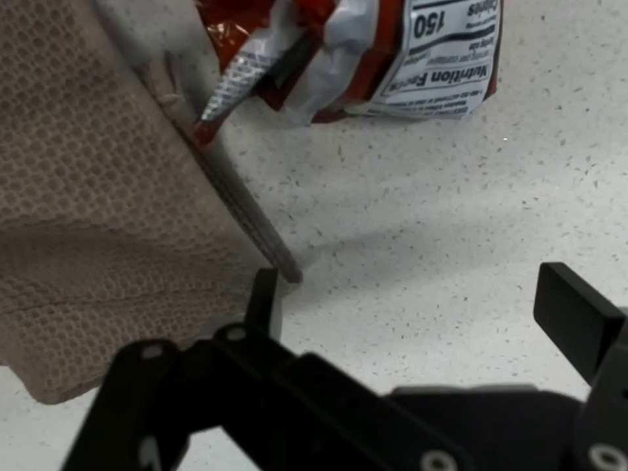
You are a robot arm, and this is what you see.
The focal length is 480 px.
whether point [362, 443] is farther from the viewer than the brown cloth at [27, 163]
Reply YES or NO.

NO

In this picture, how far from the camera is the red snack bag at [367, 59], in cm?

13.7 cm

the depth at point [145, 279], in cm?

20.5 cm

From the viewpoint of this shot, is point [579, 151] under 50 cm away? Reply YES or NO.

YES

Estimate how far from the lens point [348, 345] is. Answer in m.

0.282 m

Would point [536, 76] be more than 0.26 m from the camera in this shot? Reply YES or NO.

NO

